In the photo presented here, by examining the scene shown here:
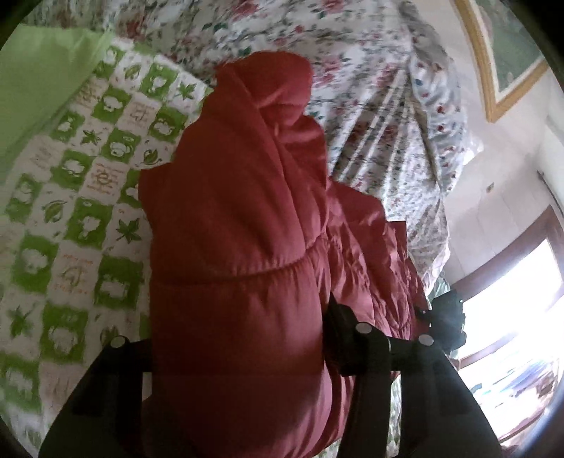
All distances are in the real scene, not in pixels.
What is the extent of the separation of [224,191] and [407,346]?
0.10 metres

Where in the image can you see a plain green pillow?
[39,85]

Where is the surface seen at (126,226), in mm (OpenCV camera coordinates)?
(-133, -5, 168)

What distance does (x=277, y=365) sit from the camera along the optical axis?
71 mm

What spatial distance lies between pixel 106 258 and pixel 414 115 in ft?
1.88

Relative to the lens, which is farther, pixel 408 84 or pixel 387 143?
pixel 387 143

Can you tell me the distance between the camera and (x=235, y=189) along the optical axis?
0.285 ft

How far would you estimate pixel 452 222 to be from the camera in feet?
4.10

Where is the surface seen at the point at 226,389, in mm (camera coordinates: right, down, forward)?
(-16, 55, 60)

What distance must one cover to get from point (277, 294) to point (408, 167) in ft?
1.87

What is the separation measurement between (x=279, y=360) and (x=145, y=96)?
287 millimetres

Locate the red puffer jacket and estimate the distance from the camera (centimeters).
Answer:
(240, 247), 8.1 centimeters

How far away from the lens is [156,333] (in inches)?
2.73

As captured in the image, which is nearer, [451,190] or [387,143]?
[387,143]

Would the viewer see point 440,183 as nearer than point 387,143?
No

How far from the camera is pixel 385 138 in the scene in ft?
1.19

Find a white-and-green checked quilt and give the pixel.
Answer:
(74,226)

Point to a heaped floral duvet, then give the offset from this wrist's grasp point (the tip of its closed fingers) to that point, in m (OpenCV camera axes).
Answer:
[381,106], offset (0.186, -0.247, 0.159)

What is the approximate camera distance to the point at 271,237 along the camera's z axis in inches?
3.39

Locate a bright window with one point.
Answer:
(511, 317)

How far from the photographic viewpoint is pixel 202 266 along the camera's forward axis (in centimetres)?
7.4

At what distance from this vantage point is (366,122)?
0.32 metres
